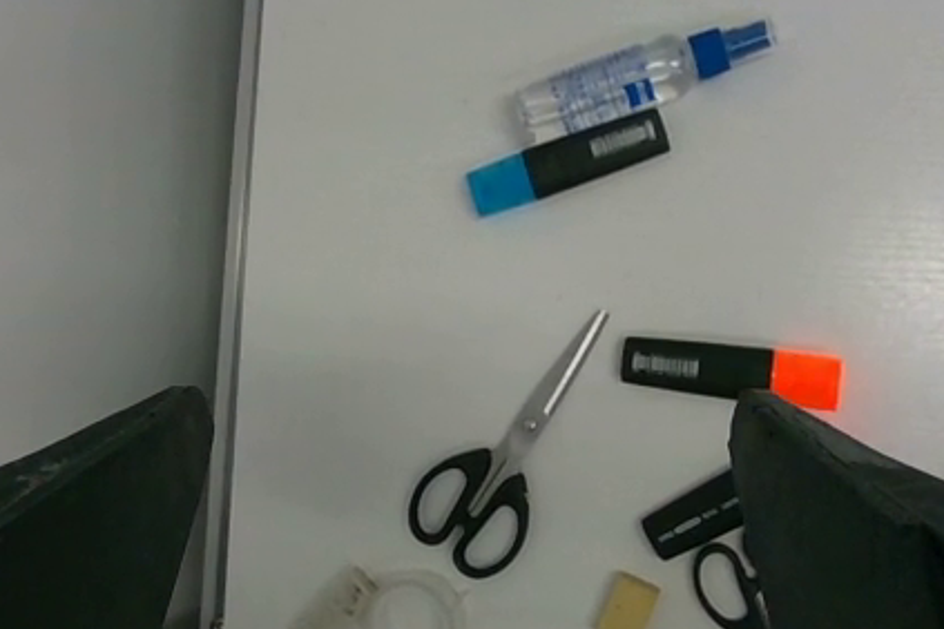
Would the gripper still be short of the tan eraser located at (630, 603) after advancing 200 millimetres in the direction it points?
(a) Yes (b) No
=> (b) No
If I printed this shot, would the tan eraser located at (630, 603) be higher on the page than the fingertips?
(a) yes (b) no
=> (b) no
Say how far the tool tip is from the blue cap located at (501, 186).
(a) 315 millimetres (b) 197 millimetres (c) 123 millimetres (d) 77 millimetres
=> (a) 315 millimetres
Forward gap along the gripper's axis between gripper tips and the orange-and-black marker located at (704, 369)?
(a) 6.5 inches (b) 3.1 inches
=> (a) 6.5 inches
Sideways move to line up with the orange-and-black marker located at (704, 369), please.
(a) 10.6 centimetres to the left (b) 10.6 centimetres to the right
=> (b) 10.6 centimetres to the right
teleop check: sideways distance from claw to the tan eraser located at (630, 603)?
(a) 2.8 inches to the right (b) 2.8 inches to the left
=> (a) 2.8 inches to the right
